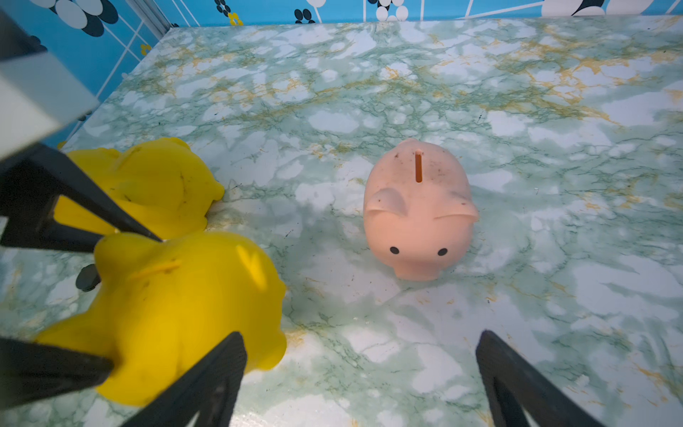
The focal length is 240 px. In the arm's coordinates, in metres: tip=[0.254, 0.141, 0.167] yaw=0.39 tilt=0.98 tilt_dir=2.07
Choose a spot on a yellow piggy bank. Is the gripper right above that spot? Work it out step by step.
Yellow piggy bank: at (188, 289)
Spot straight below the gripper: (380, 349)
Gap right in the picture ~ -0.097 m
Gap up in the picture ~ 0.025 m
Picture right, in the arm's axes = (cos(yaw), sin(yaw)) = (cos(0.39), sin(0.39)) = (0.925, 0.380)
Picture up, in the arm's axes = (-sin(yaw), cos(yaw)) = (-0.380, 0.925)
Move = gap right * picture right + gap up * picture up = -0.097 * (0.925, 0.380) + 0.025 * (-0.380, 0.925) = (-0.099, -0.014) m
Goal = tip + move = (0.254, 0.141) + (-0.099, -0.014) = (0.155, 0.127) m
Length of the move = sqrt((-0.099)**2 + (-0.014)**2) = 0.100 m
Lined up (within 0.02 m)? 0.100 >= 0.02, so no
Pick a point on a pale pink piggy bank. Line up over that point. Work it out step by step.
Pale pink piggy bank: at (421, 214)
Spot straight below the gripper: (380, 349)
Gap right in the picture ~ 0.039 m
Gap up in the picture ~ 0.081 m
Picture right, in the arm's axes = (cos(yaw), sin(yaw)) = (cos(0.39), sin(0.39)) = (0.925, 0.380)
Picture up, in the arm's axes = (-sin(yaw), cos(yaw)) = (-0.380, 0.925)
Move = gap right * picture right + gap up * picture up = 0.039 * (0.925, 0.380) + 0.081 * (-0.380, 0.925) = (0.005, 0.090) m
Goal = tip + move = (0.254, 0.141) + (0.005, 0.090) = (0.259, 0.231) m
Length of the move = sqrt(0.005**2 + 0.090**2) = 0.090 m
Lined up to begin with (within 0.02 m)? 0.090 >= 0.02, so no
